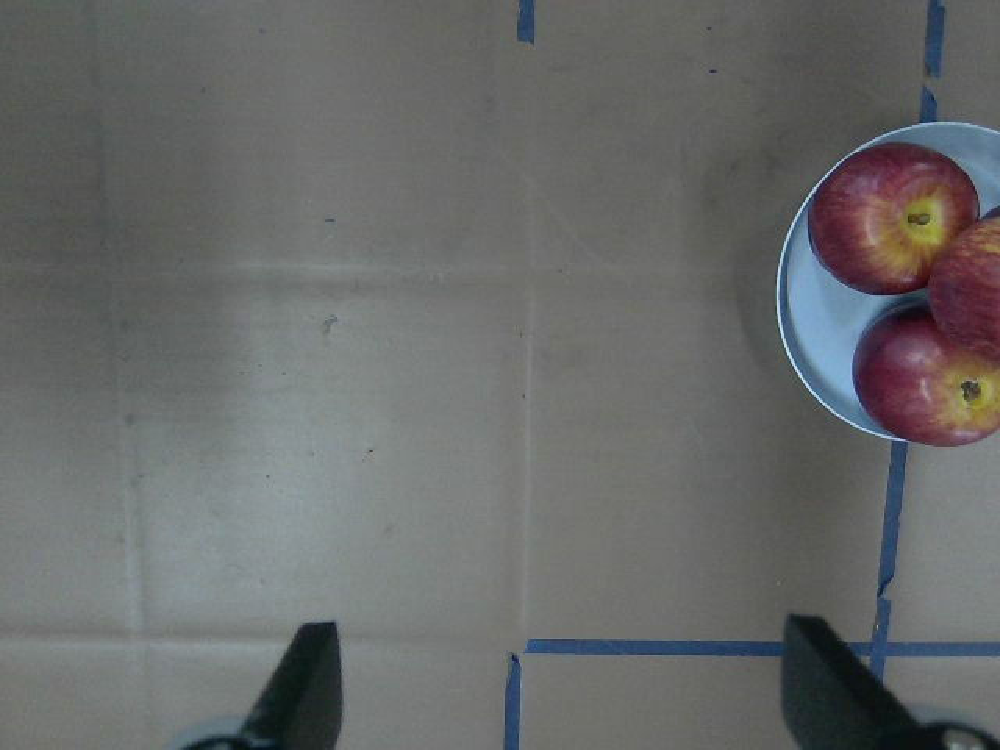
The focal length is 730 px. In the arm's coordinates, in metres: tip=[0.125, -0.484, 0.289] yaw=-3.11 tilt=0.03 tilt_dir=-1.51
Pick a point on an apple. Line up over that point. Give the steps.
Apple: at (894, 202)
Going straight down, the gripper lands at: (524, 431)
Offset right in the picture ≈ 0.185 m
Offset up in the picture ≈ 0.123 m
Picture right, in the arm's axes = (cos(yaw), sin(yaw)) = (cos(-3.11), sin(-3.11)) = (-1.000, -0.032)
Picture up, in the arm's axes = (-sin(yaw), cos(yaw)) = (0.032, -1.000)
Move = offset right × picture right + offset up × picture up = 0.185 × (-1.000, -0.032) + 0.123 × (0.032, -1.000) = (-0.181, -0.129) m
Target = tip + move = (0.125, -0.484) + (-0.181, -0.129) = (-0.056, -0.613) m
Distance to move = √((-0.181)² + (-0.129)²) = 0.222 m
Lined up before moving (within 0.02 m)? 0.222 ≥ 0.02, so no
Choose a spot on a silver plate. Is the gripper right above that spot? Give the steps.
Silver plate: at (824, 316)
Going straight down, the gripper lands at: (524, 431)
Offset right in the picture ≈ 0.181 m
Offset up in the picture ≈ 0.067 m
Picture right, in the arm's axes = (cos(yaw), sin(yaw)) = (cos(-3.11), sin(-3.11)) = (-1.000, -0.032)
Picture up, in the arm's axes = (-sin(yaw), cos(yaw)) = (0.032, -1.000)
Move = offset right × picture right + offset up × picture up = 0.181 × (-1.000, -0.032) + 0.067 × (0.032, -1.000) = (-0.179, -0.073) m
Target = tip + move = (0.125, -0.484) + (-0.179, -0.073) = (-0.054, -0.557) m
Distance to move = √((-0.179)² + (-0.073)²) = 0.193 m
Lined up (within 0.02 m)? 0.193 ≥ 0.02, so no
